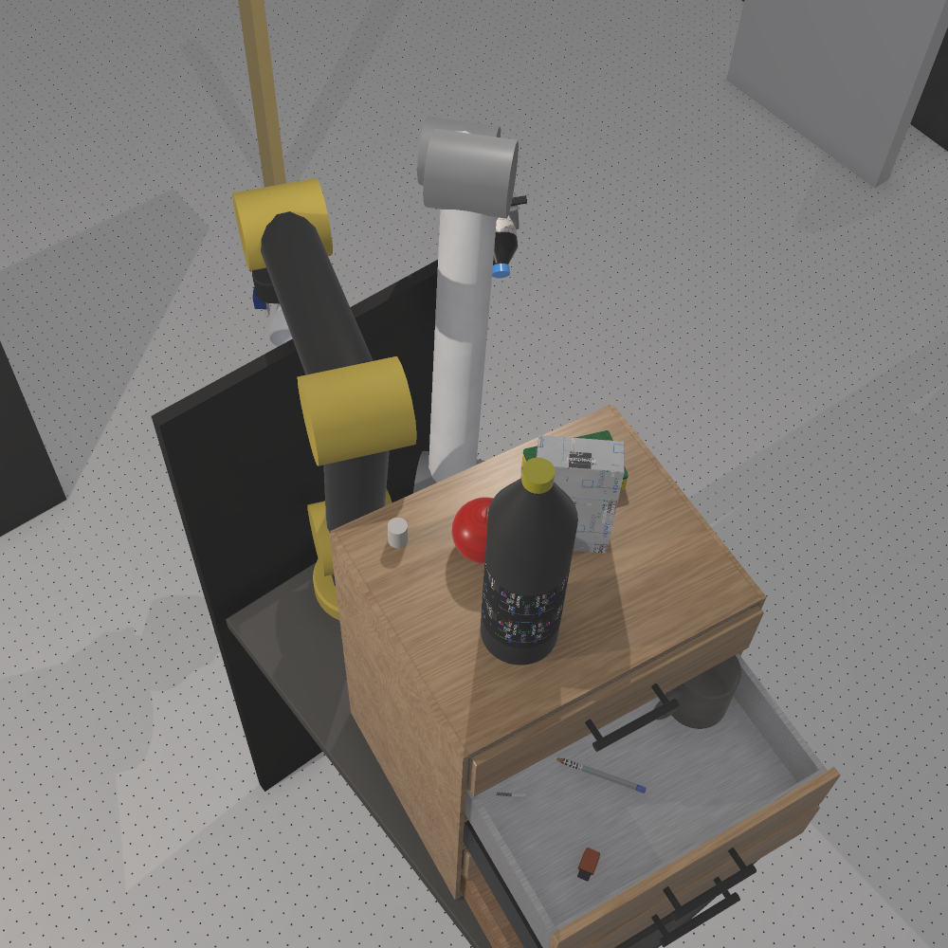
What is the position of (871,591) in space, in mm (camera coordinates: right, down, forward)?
(920, 271, 2934)

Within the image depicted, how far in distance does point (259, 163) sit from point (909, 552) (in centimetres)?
210.6

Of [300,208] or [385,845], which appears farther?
[385,845]

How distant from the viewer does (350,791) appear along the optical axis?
2.62 metres

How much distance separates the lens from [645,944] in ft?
5.64

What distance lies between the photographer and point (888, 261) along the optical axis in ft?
11.64

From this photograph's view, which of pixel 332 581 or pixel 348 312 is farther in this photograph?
pixel 332 581

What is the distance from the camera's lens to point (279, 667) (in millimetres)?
1941

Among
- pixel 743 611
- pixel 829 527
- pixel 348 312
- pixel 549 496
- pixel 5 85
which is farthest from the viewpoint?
pixel 5 85

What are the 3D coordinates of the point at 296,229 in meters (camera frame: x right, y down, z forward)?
(-0.239, -0.328, 1.705)

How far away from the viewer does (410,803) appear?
1.75 m

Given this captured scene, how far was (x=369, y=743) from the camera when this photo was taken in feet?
6.12

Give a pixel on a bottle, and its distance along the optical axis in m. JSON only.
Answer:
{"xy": [527, 565], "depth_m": 1.226}

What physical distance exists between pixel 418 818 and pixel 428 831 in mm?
37

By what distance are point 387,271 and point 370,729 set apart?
190.4 centimetres

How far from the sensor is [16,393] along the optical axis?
2.67 metres

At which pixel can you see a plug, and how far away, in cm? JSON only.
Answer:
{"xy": [588, 864], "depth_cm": 146.4}

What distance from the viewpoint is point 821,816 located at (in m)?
2.62

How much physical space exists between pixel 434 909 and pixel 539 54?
269.3 centimetres
